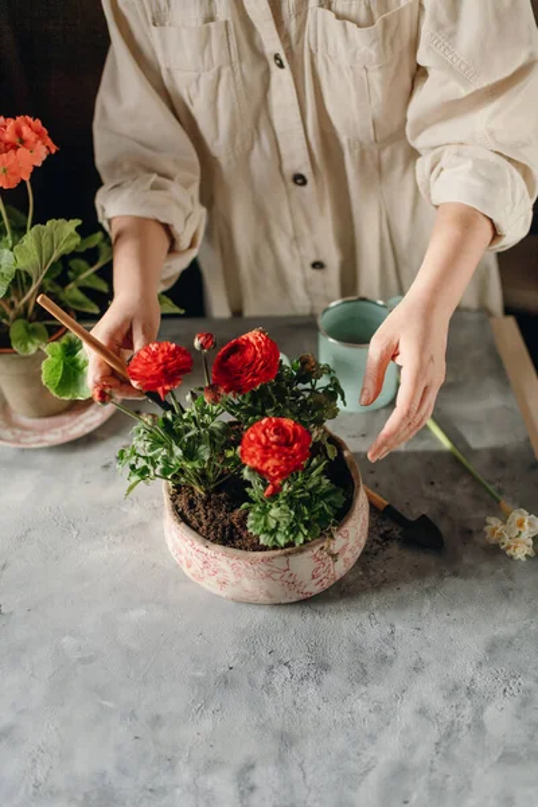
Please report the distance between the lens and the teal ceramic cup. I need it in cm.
Estimated at 109.9 centimetres.

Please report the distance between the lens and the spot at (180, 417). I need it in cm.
Estimated at 94.2 centimetres.

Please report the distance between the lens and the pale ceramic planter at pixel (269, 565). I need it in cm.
Estimated at 96.0 centimetres.

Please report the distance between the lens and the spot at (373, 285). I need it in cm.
Estimated at 138.3 centimetres.

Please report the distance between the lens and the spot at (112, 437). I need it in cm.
Estimated at 120.4 centimetres.

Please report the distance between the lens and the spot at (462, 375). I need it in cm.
Estimated at 123.6 centimetres.

